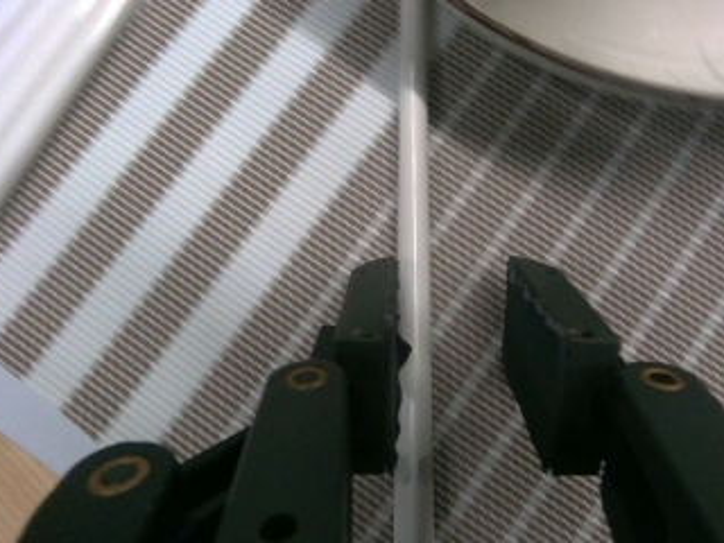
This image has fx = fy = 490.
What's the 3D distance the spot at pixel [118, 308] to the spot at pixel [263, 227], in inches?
Approximately 1.5 in.

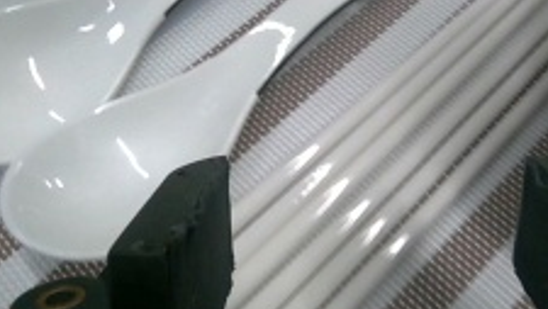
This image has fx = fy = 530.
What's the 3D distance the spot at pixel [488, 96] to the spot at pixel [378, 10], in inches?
Approximately 1.8 in.

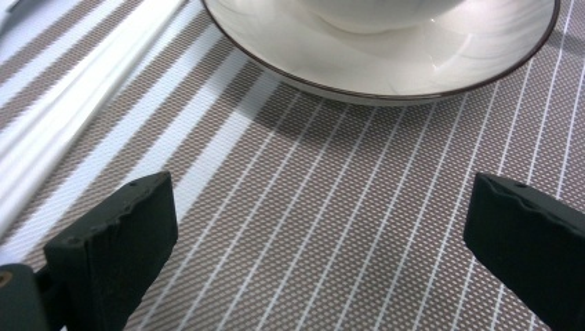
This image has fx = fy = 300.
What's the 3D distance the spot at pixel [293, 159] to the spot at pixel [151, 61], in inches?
Approximately 3.8 in.

